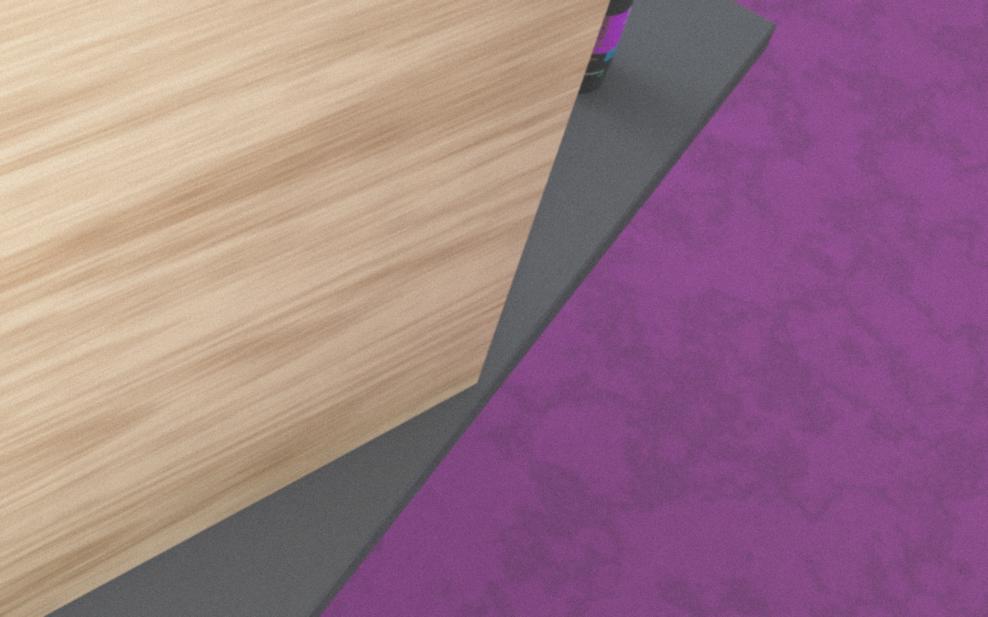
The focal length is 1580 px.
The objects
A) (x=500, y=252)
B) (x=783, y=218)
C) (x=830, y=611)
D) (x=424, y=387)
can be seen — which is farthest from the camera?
(x=783, y=218)

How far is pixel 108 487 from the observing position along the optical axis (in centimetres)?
75.3

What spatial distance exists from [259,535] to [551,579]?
779 mm

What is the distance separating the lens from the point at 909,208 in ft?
6.711

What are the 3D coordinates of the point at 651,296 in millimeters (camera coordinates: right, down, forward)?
(185, -14, 1864)

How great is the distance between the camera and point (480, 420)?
170.6 centimetres

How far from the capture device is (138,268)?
0.633m

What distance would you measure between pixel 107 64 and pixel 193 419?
265mm

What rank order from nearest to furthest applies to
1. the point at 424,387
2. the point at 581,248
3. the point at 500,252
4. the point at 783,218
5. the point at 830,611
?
the point at 500,252 → the point at 424,387 → the point at 581,248 → the point at 830,611 → the point at 783,218

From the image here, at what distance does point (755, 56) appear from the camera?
1.213 metres

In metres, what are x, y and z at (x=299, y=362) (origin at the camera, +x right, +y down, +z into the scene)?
(-0.097, 0.027, 0.784)

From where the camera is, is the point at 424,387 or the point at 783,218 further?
the point at 783,218

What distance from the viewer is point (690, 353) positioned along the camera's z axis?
5.982 ft

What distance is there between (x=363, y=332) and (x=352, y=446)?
0.394 feet

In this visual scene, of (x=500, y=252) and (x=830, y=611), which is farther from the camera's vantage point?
(x=830, y=611)

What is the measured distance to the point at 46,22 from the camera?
498mm

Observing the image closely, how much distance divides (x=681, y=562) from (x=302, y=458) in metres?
0.853

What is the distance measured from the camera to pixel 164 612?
0.826m

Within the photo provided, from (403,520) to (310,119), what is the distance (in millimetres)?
1023

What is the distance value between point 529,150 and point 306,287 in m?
0.132

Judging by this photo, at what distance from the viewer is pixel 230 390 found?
2.492 ft

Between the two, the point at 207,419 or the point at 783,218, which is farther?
the point at 783,218

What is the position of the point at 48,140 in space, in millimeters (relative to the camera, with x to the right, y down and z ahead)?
(-153, -57, 540)
